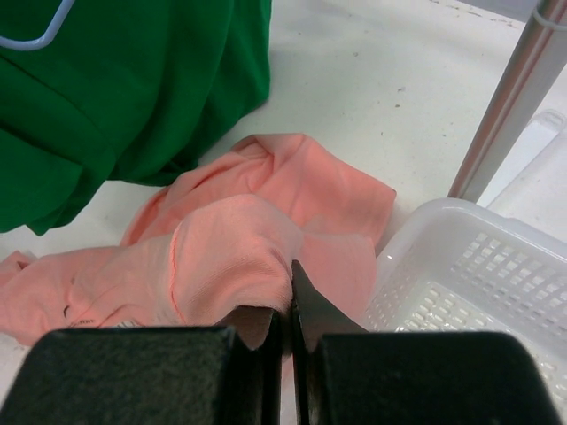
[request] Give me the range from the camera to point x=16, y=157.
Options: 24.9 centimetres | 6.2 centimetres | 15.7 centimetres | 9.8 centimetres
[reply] 24.9 centimetres
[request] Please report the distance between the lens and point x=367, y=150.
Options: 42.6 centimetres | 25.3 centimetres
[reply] 42.6 centimetres
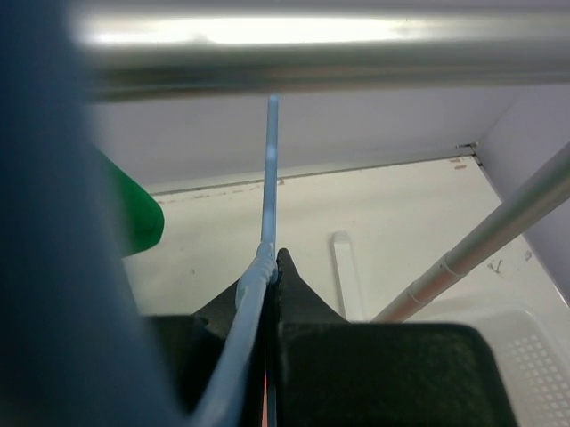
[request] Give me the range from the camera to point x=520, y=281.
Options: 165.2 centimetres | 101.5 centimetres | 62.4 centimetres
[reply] 62.4 centimetres
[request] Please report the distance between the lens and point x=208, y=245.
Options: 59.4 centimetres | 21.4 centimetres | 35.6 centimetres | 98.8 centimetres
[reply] 59.4 centimetres
